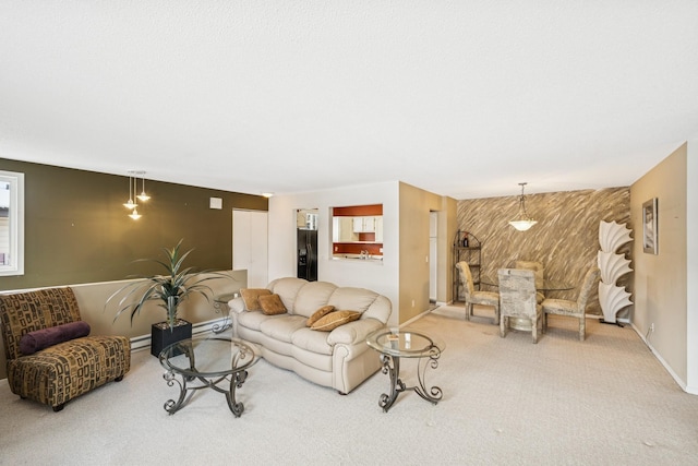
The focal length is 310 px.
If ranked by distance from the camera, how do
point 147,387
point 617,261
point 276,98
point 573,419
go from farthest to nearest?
point 617,261 > point 147,387 > point 573,419 > point 276,98

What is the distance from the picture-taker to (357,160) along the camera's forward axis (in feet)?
12.3

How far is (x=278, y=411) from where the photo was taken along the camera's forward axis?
8.93ft

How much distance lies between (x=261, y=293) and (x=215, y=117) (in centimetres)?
274

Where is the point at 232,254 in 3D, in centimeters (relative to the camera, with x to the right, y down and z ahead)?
(-229, 43, 615)

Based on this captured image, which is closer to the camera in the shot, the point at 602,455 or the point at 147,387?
the point at 602,455

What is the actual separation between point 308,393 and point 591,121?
11.1ft

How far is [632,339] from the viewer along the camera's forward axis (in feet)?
14.8

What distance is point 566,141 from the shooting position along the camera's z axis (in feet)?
9.62

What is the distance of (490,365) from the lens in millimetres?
3709

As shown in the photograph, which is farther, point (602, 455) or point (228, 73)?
point (602, 455)

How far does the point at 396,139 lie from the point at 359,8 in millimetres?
1738

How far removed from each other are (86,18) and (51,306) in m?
3.37

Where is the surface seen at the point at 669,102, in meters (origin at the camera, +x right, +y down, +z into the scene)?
(2.16, -0.88, 2.10)

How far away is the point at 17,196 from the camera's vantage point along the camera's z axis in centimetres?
373

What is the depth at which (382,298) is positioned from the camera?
12.0 feet

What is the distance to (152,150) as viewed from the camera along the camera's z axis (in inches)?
128

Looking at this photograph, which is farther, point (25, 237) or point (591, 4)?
point (25, 237)

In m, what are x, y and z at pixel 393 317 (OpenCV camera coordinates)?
(0.72, 1.37, 5.08)

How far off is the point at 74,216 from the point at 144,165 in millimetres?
1257

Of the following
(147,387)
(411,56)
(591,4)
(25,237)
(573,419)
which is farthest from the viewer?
(25,237)

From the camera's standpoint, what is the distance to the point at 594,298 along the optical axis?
228 inches

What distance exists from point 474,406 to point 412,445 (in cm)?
84
